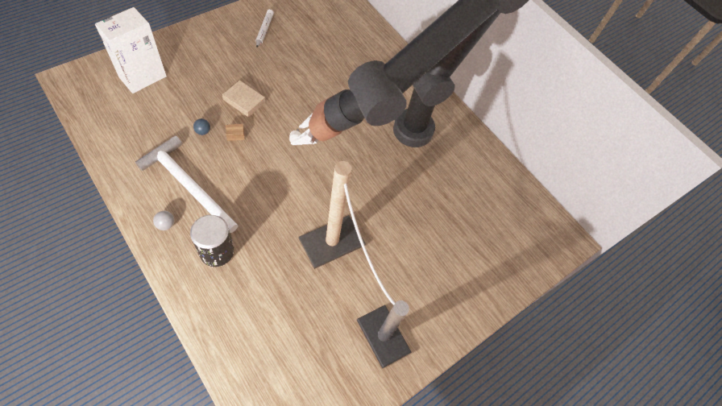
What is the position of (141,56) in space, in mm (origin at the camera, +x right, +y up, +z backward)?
(-525, 350, -1192)

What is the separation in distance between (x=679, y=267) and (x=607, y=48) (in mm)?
1173

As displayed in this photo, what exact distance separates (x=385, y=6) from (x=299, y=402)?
1097mm

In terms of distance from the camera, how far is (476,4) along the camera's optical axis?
90.6 cm

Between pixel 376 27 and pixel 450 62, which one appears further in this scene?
pixel 376 27

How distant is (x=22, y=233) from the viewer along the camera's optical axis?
1729 mm

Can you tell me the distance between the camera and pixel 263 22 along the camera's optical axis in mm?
1400

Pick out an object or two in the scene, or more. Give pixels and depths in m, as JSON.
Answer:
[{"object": "can", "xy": [212, 240], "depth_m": 0.978}, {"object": "block", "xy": [234, 132], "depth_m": 1.205}, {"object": "box", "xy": [243, 98], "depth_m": 1.261}, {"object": "ball", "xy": [163, 220], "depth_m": 1.061}]

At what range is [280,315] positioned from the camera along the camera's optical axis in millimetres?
1034

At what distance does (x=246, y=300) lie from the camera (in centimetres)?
104.1

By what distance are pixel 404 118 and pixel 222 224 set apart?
539 millimetres

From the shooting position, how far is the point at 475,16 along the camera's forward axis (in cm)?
90.9

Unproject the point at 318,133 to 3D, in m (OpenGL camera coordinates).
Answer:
(-0.084, 0.139, -0.991)

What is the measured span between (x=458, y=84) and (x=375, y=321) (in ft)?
2.271

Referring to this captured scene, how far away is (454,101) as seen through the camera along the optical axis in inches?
53.69

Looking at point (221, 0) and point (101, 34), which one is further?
point (221, 0)

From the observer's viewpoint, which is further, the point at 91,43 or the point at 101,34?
the point at 91,43

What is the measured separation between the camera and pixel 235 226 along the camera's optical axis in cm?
110.0
